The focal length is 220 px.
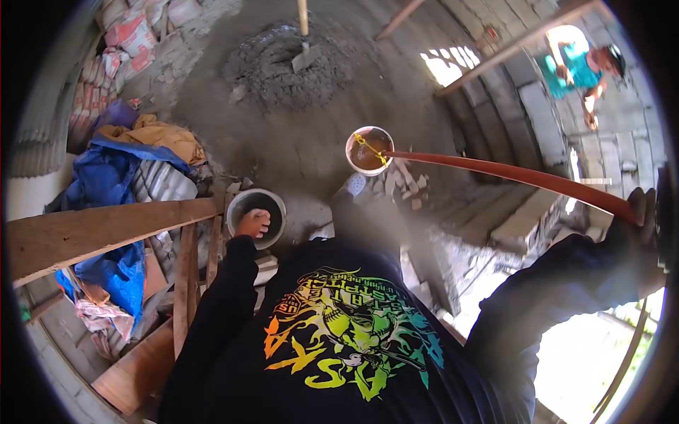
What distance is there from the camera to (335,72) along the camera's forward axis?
1217 mm

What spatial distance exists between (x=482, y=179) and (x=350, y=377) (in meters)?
1.702

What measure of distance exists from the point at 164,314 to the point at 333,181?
66.60 inches

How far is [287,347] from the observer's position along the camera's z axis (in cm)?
18.2

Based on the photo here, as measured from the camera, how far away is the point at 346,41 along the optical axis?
1211 mm

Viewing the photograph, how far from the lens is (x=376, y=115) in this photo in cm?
136.9

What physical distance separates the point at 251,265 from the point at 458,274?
167.0 cm

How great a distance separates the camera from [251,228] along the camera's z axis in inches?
21.67

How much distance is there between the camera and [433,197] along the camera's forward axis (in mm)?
1470

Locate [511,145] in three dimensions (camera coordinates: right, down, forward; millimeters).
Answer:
(1093, -458, 1022)

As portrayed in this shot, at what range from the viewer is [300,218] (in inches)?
54.05

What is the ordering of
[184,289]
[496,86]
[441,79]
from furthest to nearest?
1. [441,79]
2. [496,86]
3. [184,289]

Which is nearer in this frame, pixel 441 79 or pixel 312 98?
pixel 312 98

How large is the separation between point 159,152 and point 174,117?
0.636 metres

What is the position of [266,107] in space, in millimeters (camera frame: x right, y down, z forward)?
(-497, -735, 1263)

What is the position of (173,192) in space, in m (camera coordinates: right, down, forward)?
(-0.916, -0.137, 0.932)

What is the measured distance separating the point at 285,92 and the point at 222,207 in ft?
2.685

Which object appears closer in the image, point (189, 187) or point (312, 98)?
point (189, 187)

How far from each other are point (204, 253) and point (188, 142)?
2.369 feet

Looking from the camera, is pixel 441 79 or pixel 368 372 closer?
pixel 368 372

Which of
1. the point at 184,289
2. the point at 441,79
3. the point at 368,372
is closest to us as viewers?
the point at 368,372

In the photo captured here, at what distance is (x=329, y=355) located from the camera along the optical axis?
7.22 inches

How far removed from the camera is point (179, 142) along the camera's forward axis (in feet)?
3.239
